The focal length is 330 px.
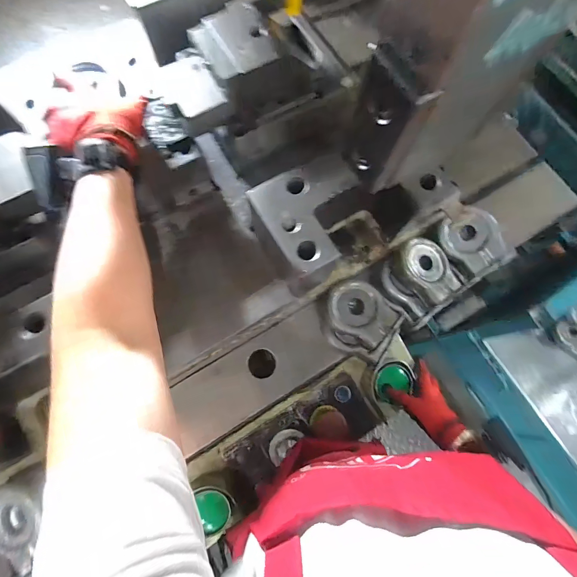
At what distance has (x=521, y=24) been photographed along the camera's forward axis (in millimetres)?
171

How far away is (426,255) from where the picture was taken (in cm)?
58.7

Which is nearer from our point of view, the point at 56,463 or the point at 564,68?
the point at 56,463

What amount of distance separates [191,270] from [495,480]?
437 millimetres

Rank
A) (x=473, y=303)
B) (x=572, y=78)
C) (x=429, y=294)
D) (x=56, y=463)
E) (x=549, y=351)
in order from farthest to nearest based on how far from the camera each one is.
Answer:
(x=473, y=303) → (x=572, y=78) → (x=549, y=351) → (x=429, y=294) → (x=56, y=463)

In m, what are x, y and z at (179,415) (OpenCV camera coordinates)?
(-0.181, 0.211, 0.547)

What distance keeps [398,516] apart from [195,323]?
1.174 feet

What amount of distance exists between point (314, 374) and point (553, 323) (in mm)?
857

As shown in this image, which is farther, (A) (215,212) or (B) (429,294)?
(B) (429,294)

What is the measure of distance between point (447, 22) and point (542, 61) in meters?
1.749

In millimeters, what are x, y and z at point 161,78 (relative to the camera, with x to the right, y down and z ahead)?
(-196, -324, 510)

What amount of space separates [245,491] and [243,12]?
2.293ft

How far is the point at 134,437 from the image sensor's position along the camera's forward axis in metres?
0.196

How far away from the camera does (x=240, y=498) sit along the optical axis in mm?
531

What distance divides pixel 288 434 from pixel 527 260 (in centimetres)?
139.7

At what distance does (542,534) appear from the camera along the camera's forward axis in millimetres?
230

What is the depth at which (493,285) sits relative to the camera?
63.10 inches

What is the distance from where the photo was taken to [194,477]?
1.746 feet

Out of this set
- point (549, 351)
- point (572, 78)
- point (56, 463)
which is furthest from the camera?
point (572, 78)

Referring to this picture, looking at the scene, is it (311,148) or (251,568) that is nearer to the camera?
(251,568)

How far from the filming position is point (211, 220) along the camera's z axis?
50.4 centimetres

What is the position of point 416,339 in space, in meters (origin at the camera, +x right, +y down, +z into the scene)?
(0.450, 0.178, 1.166)

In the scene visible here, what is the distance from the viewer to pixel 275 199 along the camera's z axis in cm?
41.4
